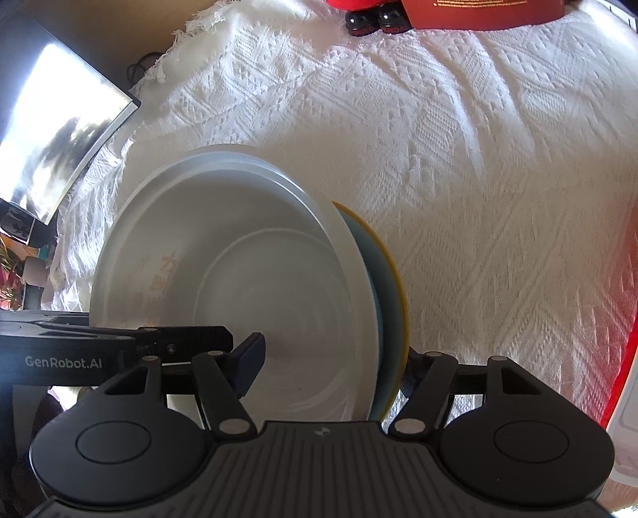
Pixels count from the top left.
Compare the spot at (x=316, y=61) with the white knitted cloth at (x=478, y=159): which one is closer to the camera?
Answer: the white knitted cloth at (x=478, y=159)
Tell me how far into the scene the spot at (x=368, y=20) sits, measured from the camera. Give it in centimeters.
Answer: about 25.3 cm
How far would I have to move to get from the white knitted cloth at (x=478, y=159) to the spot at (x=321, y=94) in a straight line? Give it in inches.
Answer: about 7.0 in
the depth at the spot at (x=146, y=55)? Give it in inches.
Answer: about 14.4 in
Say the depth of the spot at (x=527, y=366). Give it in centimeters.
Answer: about 13.4 cm
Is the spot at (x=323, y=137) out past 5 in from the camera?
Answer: yes
